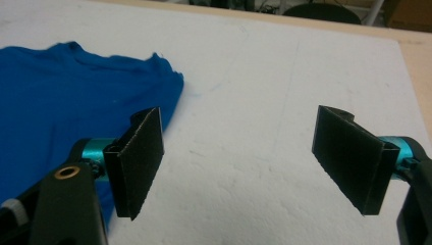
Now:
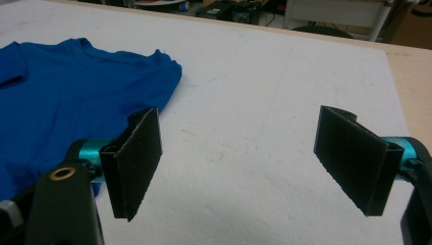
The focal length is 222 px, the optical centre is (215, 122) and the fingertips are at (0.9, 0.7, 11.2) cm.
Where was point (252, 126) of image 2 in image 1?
[263, 142]
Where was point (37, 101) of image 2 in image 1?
[29, 121]
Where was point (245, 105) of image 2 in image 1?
[254, 117]
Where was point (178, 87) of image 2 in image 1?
[181, 99]
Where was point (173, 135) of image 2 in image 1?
[181, 158]
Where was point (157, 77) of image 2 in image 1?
[157, 87]
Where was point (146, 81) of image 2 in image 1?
[145, 93]
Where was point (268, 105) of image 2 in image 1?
[279, 116]
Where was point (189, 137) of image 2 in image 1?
[197, 159]
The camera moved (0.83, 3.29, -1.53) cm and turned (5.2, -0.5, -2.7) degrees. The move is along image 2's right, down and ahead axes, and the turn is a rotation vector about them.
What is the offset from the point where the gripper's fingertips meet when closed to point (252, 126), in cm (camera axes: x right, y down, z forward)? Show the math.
Match in image 1: (263, 142)
Lens distortion: small
With the camera's turn undone = (263, 142) rotated by (-5.2, 0.5, 2.7) degrees = (264, 165)
Parallax in y = 165 − 126 = 39 px
Pixels from centre = 165 − 122 = 43 px
Depth = (focal length × move down − pixels from centre × move ahead) ÷ parallax = (222 × 3.29 − 43 × (-1.53)) ÷ 39 = (730.38 − (-65.79)) ÷ 39 = 796.17 ÷ 39 = 20.4 cm
Right of the camera = (x − centre x) × depth ÷ focal length = (252 − 215) × 20.4 ÷ 222 = 3.4 cm
Down from the camera = (y − centre y) × depth ÷ focal length = (126 − 122) × 20.4 ÷ 222 = 0.4 cm
Offset = (right, down, depth) − fingertips = (3.4, 0.4, 20.4) − (0.9, 0.7, 11.2) = (2.5, -0.3, 9.2) cm
Would closing now pinch that exact spot? no
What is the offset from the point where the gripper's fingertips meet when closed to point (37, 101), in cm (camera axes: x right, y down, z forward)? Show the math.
Match in image 1: (29, 121)
Lens distortion: small
With the camera's turn undone = (29, 121) rotated by (-5.2, 0.5, 2.7) degrees = (32, 132)
Parallax in y = 132 − 101 = 31 px
Pixels from centre = 132 − 122 = 10 px
Depth = (focal length × move down − pixels from centre × move ahead) ÷ parallax = (222 × 3.29 − 10 × (-1.53)) ÷ 31 = (730.38 − (-15.3)) ÷ 31 = 745.68 ÷ 31 = 24.1 cm
Right of the camera ≈ -19.6 cm
Down from the camera ≈ -2.3 cm
Offset = (right, down, depth) − fingertips = (-19.6, -2.3, 24.1) − (0.9, 0.7, 11.2) = (-20.5, -3.0, 12.9) cm
Would closing now pinch that exact spot? no
